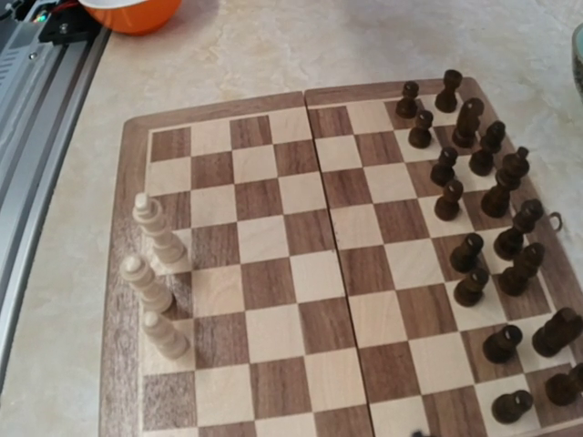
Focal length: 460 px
Operator: Find the real distance, not the image one, between the spot at pixel (227, 65) and the spot at pixel (380, 80). [cm] Reply in plain English.
Robot: About 14.2 cm apart.
Operator: What is the depth value of the spot at pixel (58, 184), in cm? Reply in plain English.
Robot: Maybe 35.4 cm.
Operator: does the spot at pixel (459, 338) exceed 60 cm in distance from the camera
True or false?
Robot: False.
